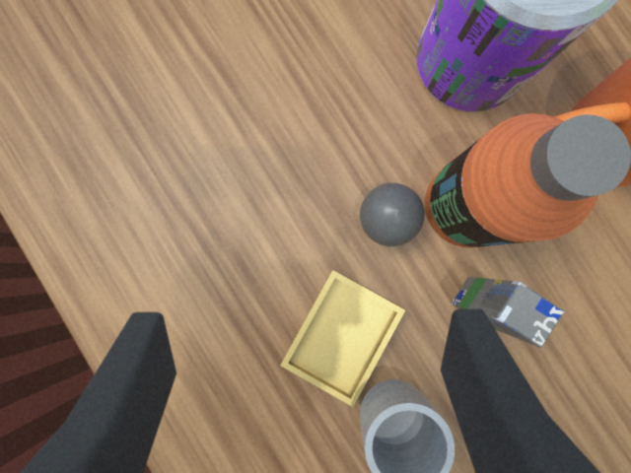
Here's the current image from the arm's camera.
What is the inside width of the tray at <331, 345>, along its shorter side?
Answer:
0.045 metres.
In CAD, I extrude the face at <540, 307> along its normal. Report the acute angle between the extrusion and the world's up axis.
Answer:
0°.
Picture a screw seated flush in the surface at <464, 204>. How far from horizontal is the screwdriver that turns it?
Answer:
0°.
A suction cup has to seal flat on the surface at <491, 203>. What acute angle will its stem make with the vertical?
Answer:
58°.
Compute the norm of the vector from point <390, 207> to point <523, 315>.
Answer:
0.089 metres.
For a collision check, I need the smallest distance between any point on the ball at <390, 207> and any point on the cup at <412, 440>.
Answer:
0.085 metres.
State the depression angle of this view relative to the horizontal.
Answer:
86°.
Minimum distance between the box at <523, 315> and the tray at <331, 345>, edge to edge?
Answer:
0.032 metres.
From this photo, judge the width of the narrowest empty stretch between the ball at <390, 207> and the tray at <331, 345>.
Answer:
0.029 metres.
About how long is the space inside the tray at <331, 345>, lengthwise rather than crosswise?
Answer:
0.062 metres.
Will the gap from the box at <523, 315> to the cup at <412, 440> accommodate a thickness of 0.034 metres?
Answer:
Yes.
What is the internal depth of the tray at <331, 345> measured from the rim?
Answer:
0.008 metres.
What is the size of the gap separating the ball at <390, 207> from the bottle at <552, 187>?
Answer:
0.006 metres.
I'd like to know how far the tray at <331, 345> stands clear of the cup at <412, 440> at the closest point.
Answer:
0.005 metres.
